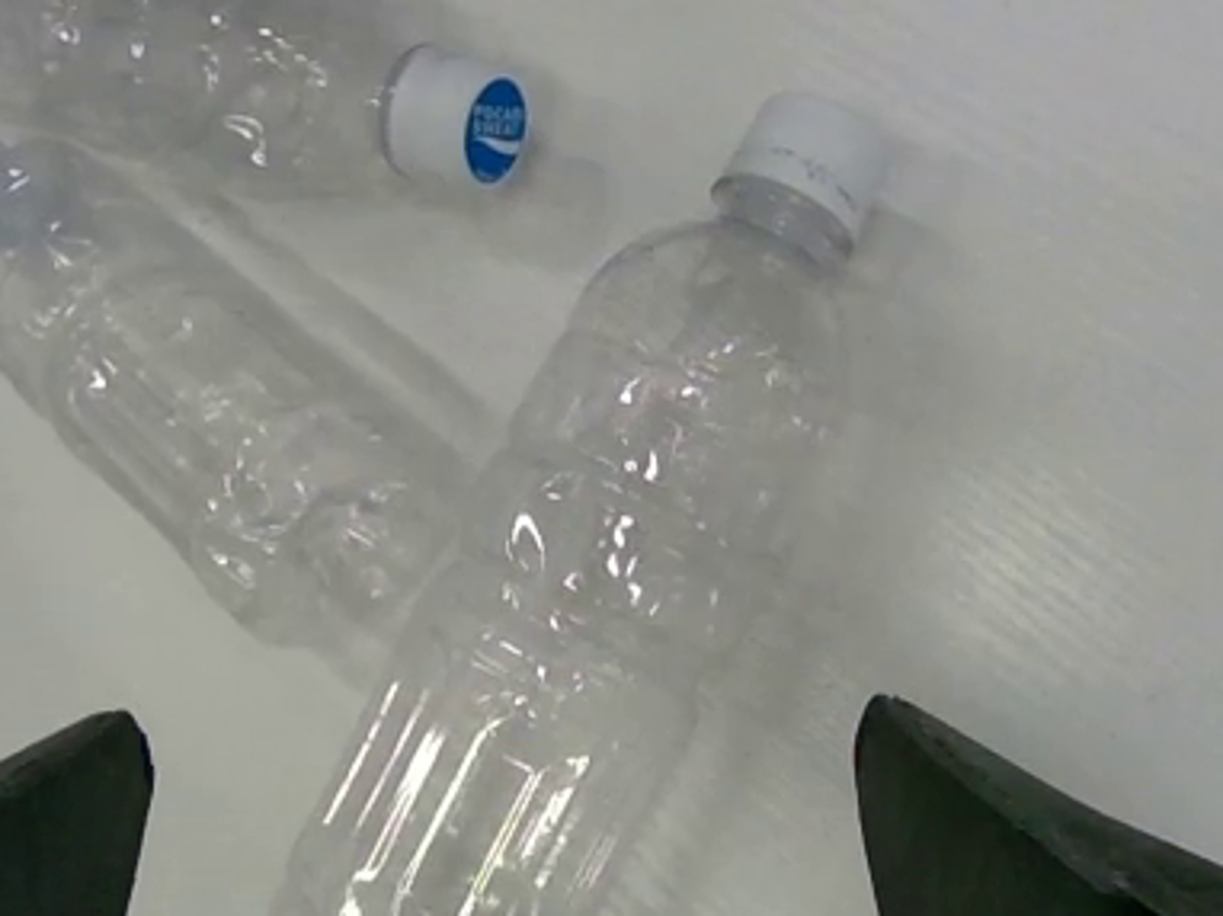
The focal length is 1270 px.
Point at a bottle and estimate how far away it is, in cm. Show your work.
Position in the image: (526, 728)
Edges: (469, 509), (734, 645)
Span in the image = sqrt((734 - 469)**2 + (645 - 509)**2) = 298 px
Real span ~ 6.0 cm
Depth = focal length * real span / span in the image = 1270 * 6.0 / 298 = 25.6 cm
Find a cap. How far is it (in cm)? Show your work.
Position in the image: (456, 113)
Edges: (387, 104), (525, 134)
Span in the image = sqrt((525 - 387)**2 + (134 - 104)**2) = 141 px
Real span ~ 3.4 cm
Depth = focal length * real span / span in the image = 1270 * 3.4 / 141 = 30.6 cm
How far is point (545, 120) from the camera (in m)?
0.33
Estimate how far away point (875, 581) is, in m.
0.27
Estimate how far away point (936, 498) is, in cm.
27.1
